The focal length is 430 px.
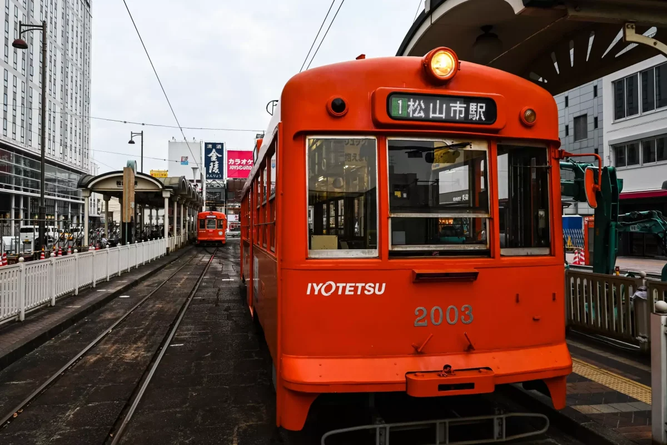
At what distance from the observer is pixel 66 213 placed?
4562 centimetres

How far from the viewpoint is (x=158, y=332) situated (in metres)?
7.18

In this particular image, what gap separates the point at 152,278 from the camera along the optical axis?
46.2 ft

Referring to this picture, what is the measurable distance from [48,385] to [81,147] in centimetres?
5338

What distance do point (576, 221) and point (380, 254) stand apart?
18483mm

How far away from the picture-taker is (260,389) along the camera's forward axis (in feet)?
15.6

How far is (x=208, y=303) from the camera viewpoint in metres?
9.93

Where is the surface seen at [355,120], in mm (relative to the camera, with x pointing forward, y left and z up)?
(3061, -155, 717)

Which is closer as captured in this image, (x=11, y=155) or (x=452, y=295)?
(x=452, y=295)

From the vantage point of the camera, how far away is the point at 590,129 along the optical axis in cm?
2525

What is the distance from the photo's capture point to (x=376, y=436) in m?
2.94

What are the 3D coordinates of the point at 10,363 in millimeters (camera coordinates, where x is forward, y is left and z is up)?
(5492, 4099, -1787)

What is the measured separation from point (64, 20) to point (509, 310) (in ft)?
172

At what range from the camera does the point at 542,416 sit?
3.25 m

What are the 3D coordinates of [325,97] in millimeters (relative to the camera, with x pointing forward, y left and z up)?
(3064, 53, 887)

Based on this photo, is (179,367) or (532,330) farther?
(179,367)

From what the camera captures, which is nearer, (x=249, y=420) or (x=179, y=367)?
(x=249, y=420)

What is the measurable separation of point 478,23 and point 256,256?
14.3ft

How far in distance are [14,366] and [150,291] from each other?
5.98 m

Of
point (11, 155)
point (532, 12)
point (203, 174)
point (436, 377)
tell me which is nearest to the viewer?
point (436, 377)

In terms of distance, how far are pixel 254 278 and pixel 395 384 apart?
12.1 ft

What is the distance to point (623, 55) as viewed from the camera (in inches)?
229

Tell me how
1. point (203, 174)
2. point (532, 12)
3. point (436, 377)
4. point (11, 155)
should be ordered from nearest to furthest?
1. point (436, 377)
2. point (532, 12)
3. point (11, 155)
4. point (203, 174)
